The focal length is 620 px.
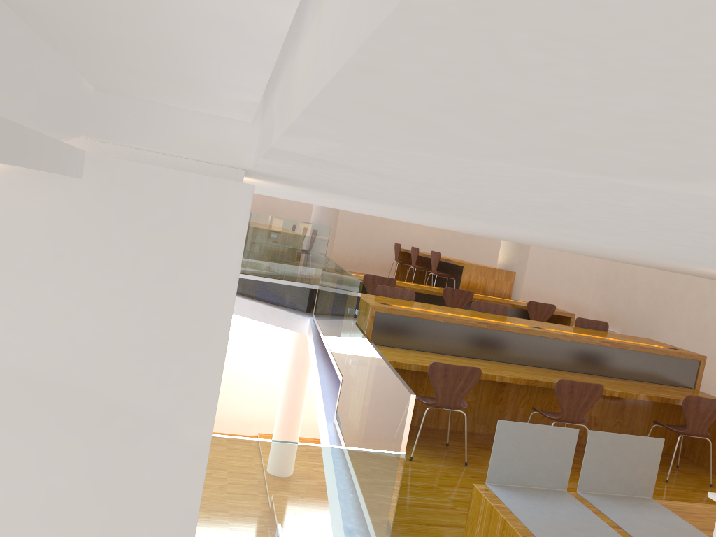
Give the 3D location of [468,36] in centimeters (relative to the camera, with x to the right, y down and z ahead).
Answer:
(4, -9, 24)

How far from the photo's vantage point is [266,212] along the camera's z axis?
11362mm

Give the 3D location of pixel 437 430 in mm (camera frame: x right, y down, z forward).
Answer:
(640, 1306, 5004)

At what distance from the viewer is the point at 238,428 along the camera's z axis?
458 inches

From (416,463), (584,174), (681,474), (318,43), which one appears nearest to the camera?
(318,43)

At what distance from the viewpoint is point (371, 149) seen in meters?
0.61

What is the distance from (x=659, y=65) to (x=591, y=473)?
11.1 ft

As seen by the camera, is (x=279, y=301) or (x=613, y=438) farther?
(x=279, y=301)

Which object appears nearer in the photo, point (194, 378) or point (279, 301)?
point (194, 378)

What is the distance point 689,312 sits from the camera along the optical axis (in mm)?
7754

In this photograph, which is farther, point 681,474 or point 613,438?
point 681,474

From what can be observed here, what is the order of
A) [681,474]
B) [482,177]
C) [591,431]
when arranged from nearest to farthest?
[482,177] < [591,431] < [681,474]

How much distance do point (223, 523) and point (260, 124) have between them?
2133 millimetres

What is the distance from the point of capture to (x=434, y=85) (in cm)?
32

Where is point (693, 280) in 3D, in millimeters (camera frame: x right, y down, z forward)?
(4210, 145, 7786)

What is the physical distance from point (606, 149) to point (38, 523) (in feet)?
4.15

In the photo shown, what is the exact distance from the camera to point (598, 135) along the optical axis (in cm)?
37

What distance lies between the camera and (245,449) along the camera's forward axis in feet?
8.88

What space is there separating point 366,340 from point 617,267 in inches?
252

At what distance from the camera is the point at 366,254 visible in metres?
11.8

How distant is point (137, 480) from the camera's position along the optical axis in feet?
4.10

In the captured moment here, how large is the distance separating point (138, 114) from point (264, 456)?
1941 mm

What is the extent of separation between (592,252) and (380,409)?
1.50m
